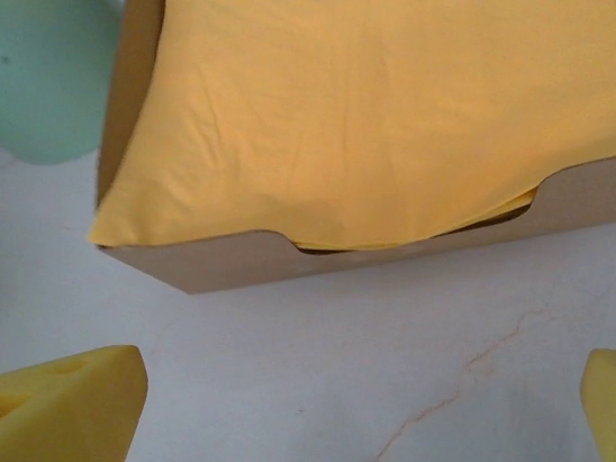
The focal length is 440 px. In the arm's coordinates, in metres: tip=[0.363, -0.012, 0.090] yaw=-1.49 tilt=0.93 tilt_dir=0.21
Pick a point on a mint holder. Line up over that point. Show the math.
Mint holder: at (51, 66)
Going straight down, the gripper lands at: (398, 393)
Offset right in the image ≈ -0.149 m
Offset up in the image ≈ 0.135 m
Image right, in the arm's axes = (cos(yaw), sin(yaw)) = (cos(-1.49), sin(-1.49)) = (0.081, -0.997)
Image up, in the arm's axes = (-sin(yaw), cos(yaw)) = (0.997, 0.081)
Move = offset right × image right + offset up × image up = -0.149 × (0.081, -0.997) + 0.135 × (0.997, 0.081) = (0.123, 0.159) m
Target = tip + move = (0.363, -0.012) + (0.123, 0.159) = (0.486, 0.147) m
Distance to move = √(0.123² + 0.159²) = 0.201 m
Lined up already (within 0.02 m)? 0.201 ≥ 0.02, so no
